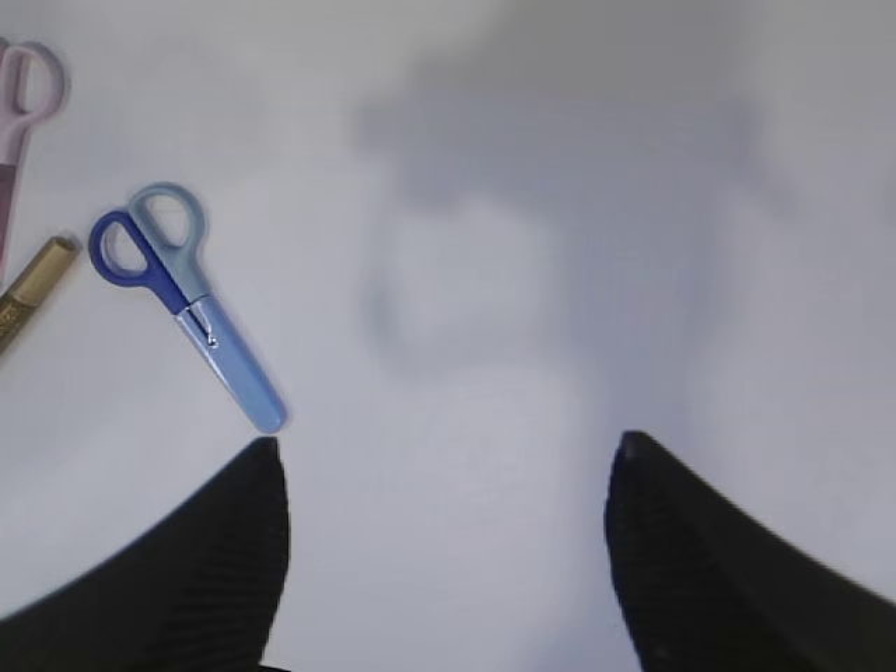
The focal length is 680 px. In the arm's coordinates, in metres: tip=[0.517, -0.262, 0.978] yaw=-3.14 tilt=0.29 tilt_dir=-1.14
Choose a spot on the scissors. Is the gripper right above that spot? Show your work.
Scissors: at (172, 273)
Going straight down, the gripper lands at: (487, 297)
Error right in the picture ≈ -0.142 m
Error up in the picture ≈ 0.008 m
Picture right, in the arm's axes = (cos(yaw), sin(yaw)) = (cos(-3.14), sin(-3.14)) = (-1.000, -0.002)
Picture up, in the arm's axes = (-sin(yaw), cos(yaw)) = (0.002, -1.000)
Move = error right × picture right + error up × picture up = -0.142 × (-1.000, -0.002) + 0.008 × (0.002, -1.000) = (0.142, -0.008) m
Target = tip + move = (0.517, -0.262) + (0.142, -0.008) = (0.659, -0.270) m
Length of the move = √(0.142² + (-0.008)²) = 0.142 m
Lined up (within 0.02 m)? 0.142 ≥ 0.02, so no
